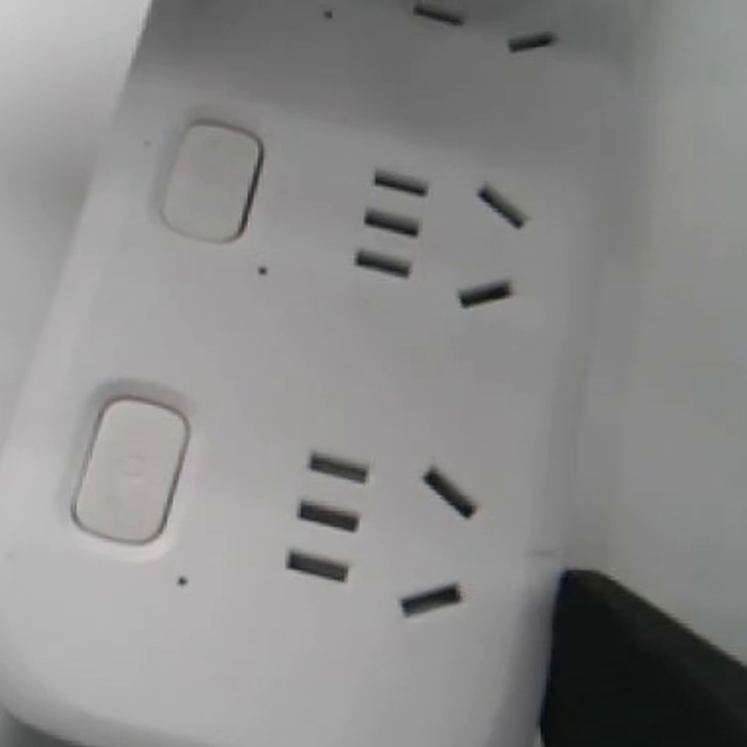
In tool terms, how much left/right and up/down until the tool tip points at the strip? 0.1cm right and 3.5cm up
